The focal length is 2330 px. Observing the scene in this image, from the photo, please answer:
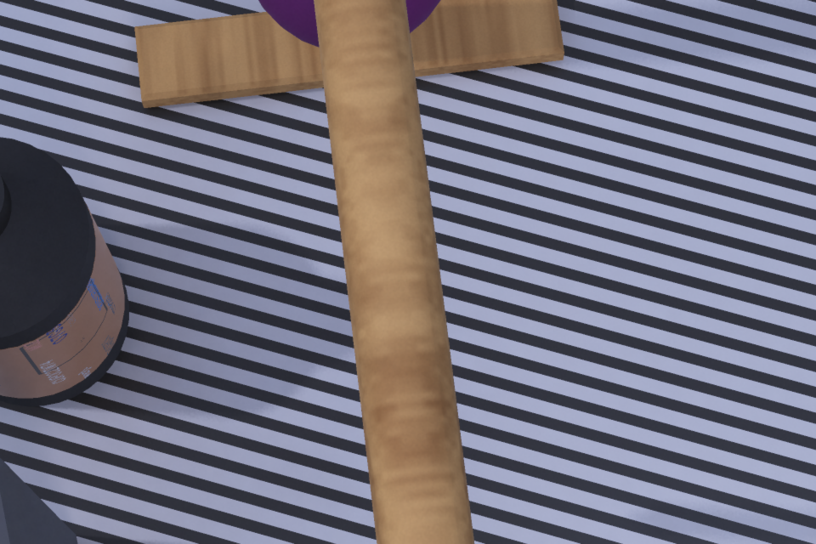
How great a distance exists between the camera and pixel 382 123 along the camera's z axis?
0.527 m

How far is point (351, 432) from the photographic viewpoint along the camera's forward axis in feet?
2.788

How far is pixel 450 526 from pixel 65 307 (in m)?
0.284

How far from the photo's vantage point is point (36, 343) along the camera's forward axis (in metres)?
0.770

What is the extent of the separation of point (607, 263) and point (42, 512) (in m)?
0.236

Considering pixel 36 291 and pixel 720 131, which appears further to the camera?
pixel 720 131

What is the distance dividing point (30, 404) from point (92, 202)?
80 millimetres

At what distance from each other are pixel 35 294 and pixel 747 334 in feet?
0.886

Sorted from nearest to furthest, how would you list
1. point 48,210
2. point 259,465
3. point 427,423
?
point 427,423 → point 48,210 → point 259,465

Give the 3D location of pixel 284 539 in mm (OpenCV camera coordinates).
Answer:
(-45, 97, 840)

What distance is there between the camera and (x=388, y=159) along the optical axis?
1.723 feet

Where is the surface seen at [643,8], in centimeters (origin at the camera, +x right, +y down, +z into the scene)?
(9.0, -10.1, 89.1)

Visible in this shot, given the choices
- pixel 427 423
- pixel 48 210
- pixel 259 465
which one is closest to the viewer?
pixel 427 423

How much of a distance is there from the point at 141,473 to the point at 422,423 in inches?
13.92

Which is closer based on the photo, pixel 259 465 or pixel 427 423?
pixel 427 423

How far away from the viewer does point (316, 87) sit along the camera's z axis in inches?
34.67

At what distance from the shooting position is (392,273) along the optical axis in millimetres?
518

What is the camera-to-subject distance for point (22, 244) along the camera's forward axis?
2.411ft

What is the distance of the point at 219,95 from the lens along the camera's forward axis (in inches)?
34.52

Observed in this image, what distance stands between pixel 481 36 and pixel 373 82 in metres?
0.351

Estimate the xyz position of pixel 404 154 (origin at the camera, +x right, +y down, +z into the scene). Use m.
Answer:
(-0.001, -0.027, 0.527)

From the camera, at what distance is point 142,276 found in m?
0.865

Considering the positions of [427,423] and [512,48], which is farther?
[512,48]
